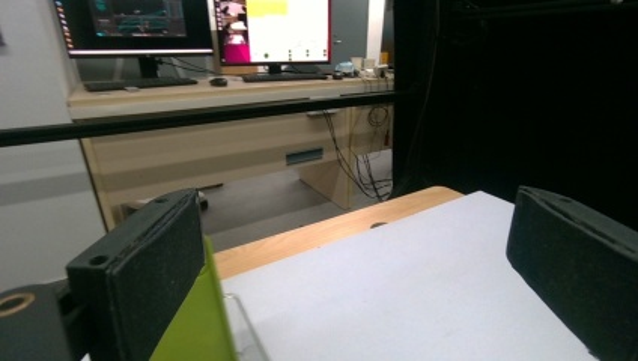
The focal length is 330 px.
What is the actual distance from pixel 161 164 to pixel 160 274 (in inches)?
56.13

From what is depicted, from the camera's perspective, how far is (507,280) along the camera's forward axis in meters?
0.430

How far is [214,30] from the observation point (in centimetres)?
164.6

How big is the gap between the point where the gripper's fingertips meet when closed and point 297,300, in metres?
0.321

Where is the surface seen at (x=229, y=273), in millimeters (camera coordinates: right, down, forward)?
(-134, 138, 481)

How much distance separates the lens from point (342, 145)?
5.908 ft

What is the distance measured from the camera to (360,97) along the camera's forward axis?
1.351 meters

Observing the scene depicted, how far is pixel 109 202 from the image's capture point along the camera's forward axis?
1287mm

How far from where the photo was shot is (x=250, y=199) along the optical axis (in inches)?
81.88

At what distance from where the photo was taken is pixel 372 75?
72.22 inches

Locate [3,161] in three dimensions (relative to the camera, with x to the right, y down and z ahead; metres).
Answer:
(-1.033, -0.059, 1.058)

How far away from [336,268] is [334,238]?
0.112m

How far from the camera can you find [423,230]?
54.8 cm

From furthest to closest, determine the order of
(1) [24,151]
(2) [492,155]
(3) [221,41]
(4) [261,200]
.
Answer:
(4) [261,200] > (3) [221,41] > (2) [492,155] > (1) [24,151]

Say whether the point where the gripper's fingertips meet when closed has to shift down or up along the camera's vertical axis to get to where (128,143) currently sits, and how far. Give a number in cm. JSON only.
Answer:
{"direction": "up", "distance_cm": 14.9}

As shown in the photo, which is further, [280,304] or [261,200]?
[261,200]

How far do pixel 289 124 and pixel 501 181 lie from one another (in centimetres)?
98.6

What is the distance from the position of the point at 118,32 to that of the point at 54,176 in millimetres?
712

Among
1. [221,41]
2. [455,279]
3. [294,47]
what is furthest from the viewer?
[294,47]

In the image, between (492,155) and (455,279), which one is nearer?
(455,279)

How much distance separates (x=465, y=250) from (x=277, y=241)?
0.301m

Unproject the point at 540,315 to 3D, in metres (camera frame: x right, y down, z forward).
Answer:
(0.255, 0.157, 0.374)

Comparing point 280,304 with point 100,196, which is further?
point 100,196

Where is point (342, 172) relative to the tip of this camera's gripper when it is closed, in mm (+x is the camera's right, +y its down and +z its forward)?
(118, -52, 1772)

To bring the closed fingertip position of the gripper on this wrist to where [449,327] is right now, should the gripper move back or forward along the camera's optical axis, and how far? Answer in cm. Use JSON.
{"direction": "forward", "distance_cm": 24.6}

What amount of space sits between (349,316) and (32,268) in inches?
54.29

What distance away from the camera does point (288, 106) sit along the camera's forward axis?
3.923 feet
